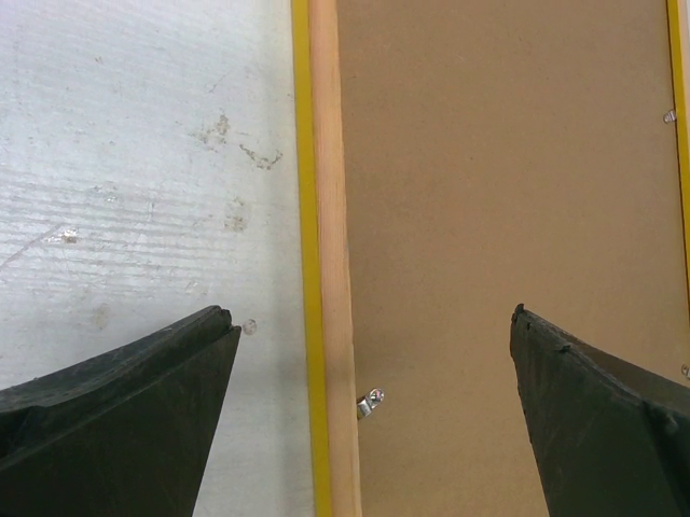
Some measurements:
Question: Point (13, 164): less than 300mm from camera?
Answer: yep

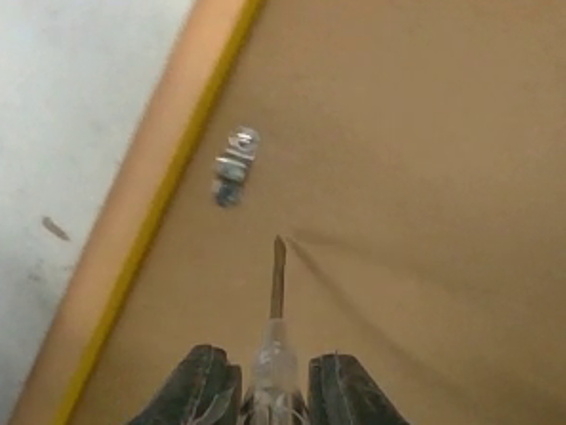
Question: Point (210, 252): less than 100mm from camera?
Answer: nope

